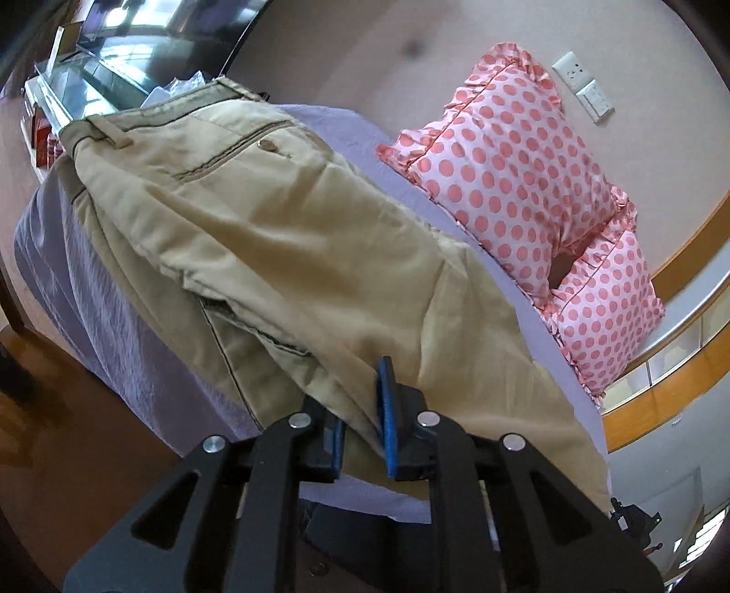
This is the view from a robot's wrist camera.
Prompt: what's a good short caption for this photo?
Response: gripper reaching for khaki pants

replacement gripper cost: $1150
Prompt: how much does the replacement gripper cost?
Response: $1150

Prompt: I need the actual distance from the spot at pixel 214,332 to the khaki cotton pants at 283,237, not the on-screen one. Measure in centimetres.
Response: About 5.8 centimeters, straight-line.

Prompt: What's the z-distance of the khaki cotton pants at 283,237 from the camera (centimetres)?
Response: 13.2 centimeters.

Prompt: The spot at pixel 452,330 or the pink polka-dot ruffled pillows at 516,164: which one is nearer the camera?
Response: Looks like the spot at pixel 452,330.

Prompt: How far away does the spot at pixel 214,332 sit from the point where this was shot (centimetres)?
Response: The spot at pixel 214,332 sits about 9.8 centimeters away.

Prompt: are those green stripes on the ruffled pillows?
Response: no, the pillows have pink polka dots.

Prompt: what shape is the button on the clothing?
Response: it's round.

